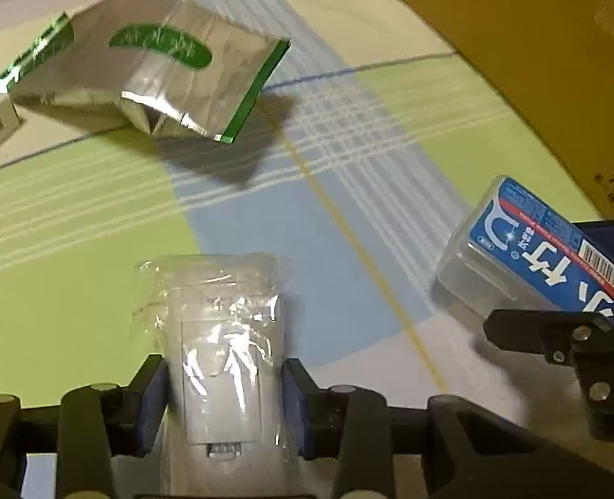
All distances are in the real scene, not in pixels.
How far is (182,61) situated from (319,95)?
0.106 metres

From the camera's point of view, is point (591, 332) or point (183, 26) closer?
point (591, 332)

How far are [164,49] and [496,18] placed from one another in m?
0.237

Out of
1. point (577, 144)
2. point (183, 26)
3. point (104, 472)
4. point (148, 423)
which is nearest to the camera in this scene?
point (104, 472)

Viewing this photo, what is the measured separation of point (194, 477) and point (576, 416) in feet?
0.592

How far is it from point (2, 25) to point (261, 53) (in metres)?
0.264

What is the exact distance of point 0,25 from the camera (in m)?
0.312

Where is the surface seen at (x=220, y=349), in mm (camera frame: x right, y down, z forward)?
(-26, 31, 142)

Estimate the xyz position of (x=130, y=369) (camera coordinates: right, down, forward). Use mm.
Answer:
(-72, 50, 180)

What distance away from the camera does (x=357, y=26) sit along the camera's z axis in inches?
13.78

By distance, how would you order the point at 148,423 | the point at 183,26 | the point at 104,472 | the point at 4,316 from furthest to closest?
the point at 183,26 > the point at 4,316 > the point at 148,423 > the point at 104,472

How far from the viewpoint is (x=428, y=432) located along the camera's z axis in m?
0.094

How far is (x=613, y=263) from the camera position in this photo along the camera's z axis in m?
0.180

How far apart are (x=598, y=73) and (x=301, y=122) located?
191 millimetres

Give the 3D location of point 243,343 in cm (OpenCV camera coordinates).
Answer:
(-2.0, 2.9, 14.4)

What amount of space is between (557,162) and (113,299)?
0.292 metres

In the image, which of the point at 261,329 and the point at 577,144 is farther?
the point at 577,144

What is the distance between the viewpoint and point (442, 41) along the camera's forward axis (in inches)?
14.08

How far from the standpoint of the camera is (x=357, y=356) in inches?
7.85

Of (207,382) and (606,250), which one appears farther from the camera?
(606,250)

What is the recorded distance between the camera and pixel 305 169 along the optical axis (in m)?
0.255

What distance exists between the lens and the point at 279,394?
14.3 centimetres

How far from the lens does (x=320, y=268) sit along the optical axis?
22.2cm
